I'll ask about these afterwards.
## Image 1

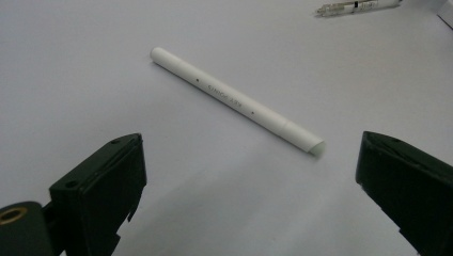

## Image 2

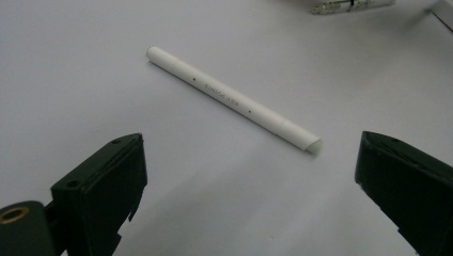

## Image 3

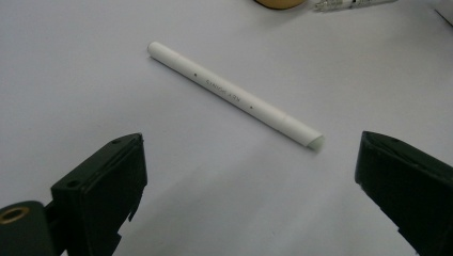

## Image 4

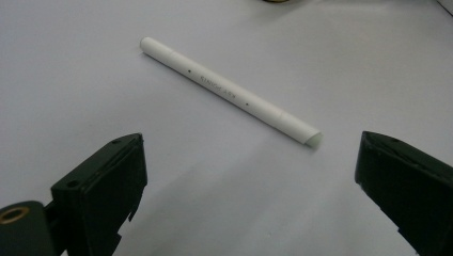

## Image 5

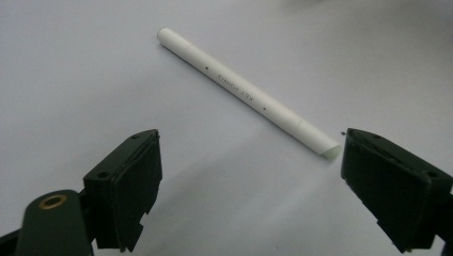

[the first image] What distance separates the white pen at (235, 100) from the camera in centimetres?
16.1 cm
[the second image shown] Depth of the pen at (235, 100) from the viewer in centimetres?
16.1 cm
